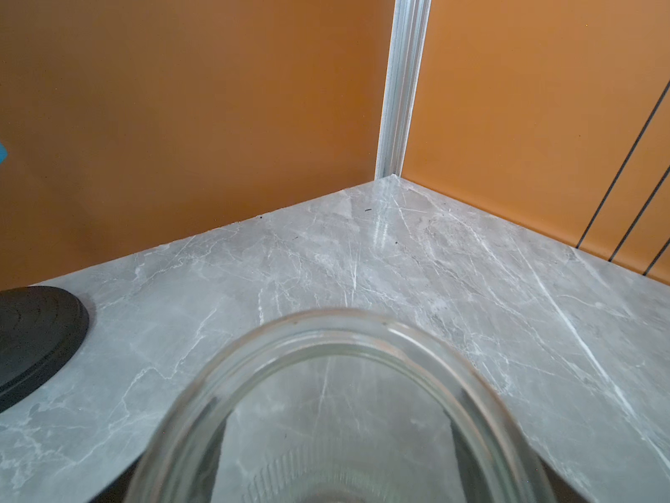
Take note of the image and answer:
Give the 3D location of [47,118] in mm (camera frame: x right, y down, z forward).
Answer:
(-261, -112, 256)

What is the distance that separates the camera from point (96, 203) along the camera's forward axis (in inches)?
11.94

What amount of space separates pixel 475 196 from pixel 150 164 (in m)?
0.488

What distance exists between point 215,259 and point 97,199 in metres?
0.137

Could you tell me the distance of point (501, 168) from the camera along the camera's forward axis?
445mm

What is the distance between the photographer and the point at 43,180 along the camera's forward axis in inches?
10.63

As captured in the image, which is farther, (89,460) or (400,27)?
(400,27)

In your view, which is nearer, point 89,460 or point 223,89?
point 89,460

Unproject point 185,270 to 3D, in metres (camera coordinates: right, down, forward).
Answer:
(-0.152, 0.017, 0.290)

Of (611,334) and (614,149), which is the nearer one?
(611,334)

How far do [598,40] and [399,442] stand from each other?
461 millimetres

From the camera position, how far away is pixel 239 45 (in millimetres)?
330

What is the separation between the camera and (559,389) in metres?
0.203

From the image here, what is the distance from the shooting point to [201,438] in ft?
0.275

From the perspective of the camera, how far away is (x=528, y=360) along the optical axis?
22.2cm

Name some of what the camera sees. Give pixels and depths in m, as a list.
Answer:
- veined grey table (380, 261): 0.318 m

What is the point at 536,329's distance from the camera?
248 millimetres

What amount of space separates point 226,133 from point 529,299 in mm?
392
